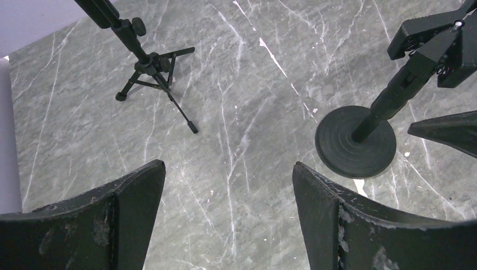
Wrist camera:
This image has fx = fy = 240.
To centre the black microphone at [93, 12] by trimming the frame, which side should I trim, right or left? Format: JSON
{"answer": "right"}
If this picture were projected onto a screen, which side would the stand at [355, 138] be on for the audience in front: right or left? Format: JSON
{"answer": "right"}
